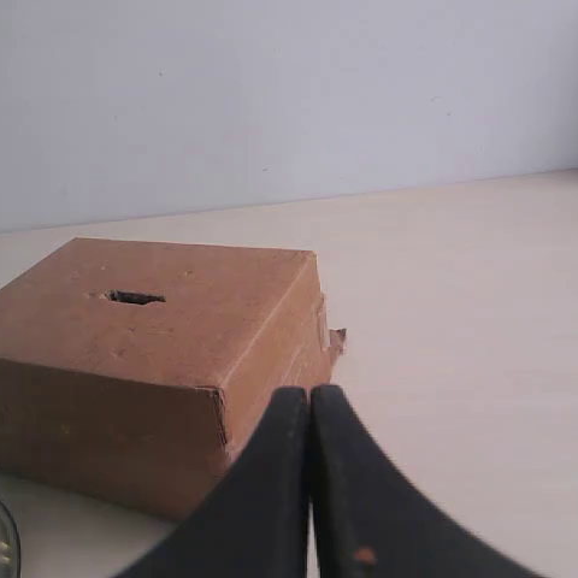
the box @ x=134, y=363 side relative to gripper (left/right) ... left
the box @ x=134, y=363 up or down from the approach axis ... down
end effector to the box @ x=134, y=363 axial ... 0.17 meters
